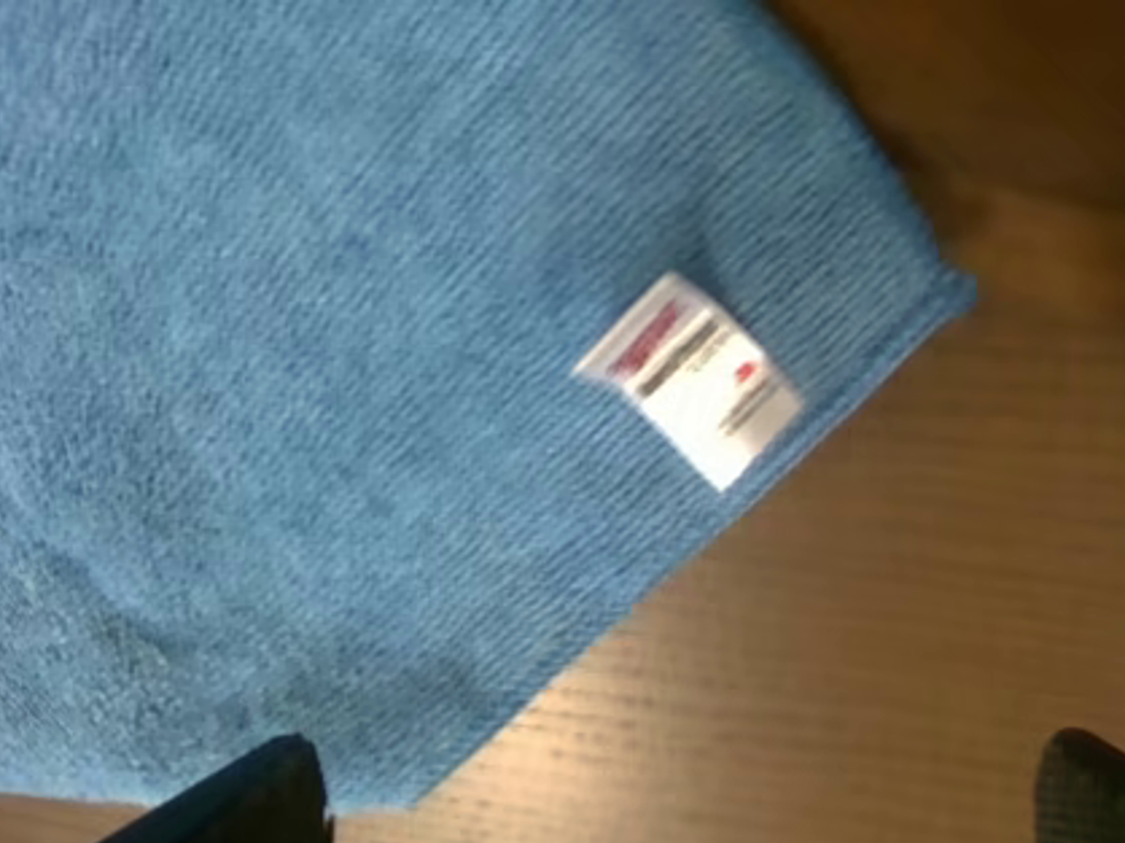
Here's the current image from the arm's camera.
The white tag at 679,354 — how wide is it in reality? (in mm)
Approx. 21 millimeters.

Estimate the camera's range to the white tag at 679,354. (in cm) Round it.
Approx. 14 centimeters.

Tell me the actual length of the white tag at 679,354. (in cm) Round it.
Approx. 3 centimeters.

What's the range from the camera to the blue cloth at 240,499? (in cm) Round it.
Approx. 16 centimeters.

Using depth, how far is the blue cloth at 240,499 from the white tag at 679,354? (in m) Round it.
Approx. 0.09 meters.

